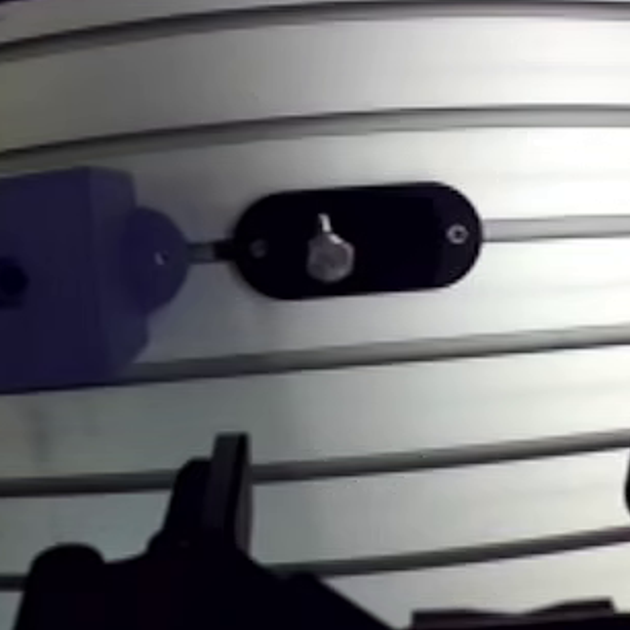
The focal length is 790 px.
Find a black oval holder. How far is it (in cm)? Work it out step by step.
Position in the image: (405, 239)
Endpoints: (348, 187), (353, 294)
Span in pixels = √((353 − 348)² + (294 − 187)²) = 107 px
True span ≈ 4.4 cm
Distance = focal length × true span ÷ span in pixels = 790 × 4.4 ÷ 107 = 32.5 cm
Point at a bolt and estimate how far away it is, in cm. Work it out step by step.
Position in the image: (325, 253)
Endpoints: (330, 226), (330, 284)
Span in pixels = 284 − 226 = 58 px
True span ≈ 2.1 cm
Distance = focal length × true span ÷ span in pixels = 790 × 2.1 ÷ 58 = 28.6 cm
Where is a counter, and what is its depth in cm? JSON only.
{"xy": [507, 411], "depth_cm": 34.9}
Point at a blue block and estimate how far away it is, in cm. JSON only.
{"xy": [15, 280], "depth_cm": 27.0}
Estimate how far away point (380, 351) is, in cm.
34.8
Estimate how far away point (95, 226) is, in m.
0.263
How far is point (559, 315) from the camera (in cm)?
34.0
